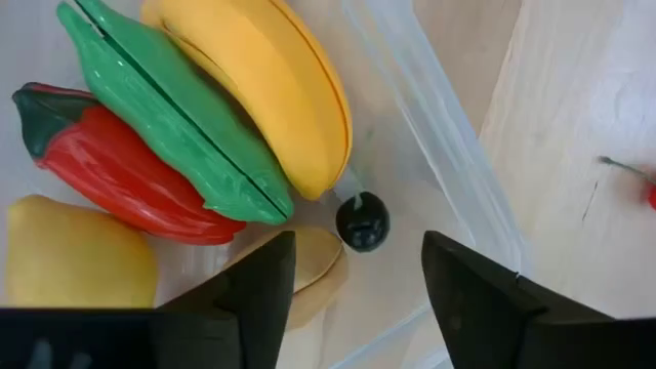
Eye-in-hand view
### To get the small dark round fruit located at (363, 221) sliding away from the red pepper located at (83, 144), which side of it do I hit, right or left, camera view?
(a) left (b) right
a

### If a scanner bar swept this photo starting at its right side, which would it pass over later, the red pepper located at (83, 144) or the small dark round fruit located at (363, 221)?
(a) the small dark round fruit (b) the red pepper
b

